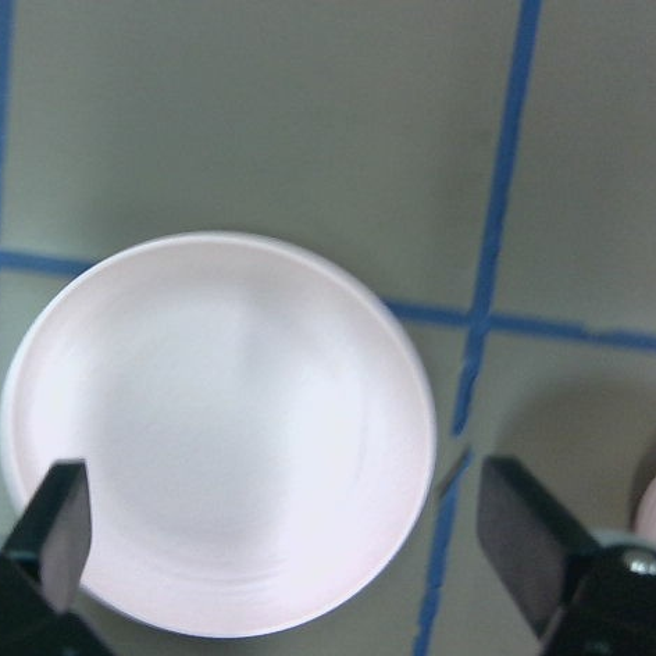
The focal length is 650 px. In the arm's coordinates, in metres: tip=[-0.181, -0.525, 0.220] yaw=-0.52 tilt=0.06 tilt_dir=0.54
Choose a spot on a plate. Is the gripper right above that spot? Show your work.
Plate: at (238, 392)
Going straight down, the gripper lands at: (254, 344)
Error right in the image ≈ -0.010 m
Error up in the image ≈ -0.027 m
Image right, in the arm's axes = (cos(yaw), sin(yaw)) = (cos(-0.52), sin(-0.52)) = (0.868, -0.497)
Image up, in the arm's axes = (-sin(yaw), cos(yaw)) = (0.497, 0.868)
Move = error right * image right + error up * image up = -0.010 * (0.868, -0.497) + (-0.027) * (0.497, 0.868) = (-0.022, -0.018) m
Goal = tip + move = (-0.181, -0.525) + (-0.022, -0.018) = (-0.203, -0.543) m
Length of the move = sqrt((-0.022)^2 + (-0.018)^2) = 0.028 m
Lined up (within 0.02 m)? 0.028 >= 0.02, so no
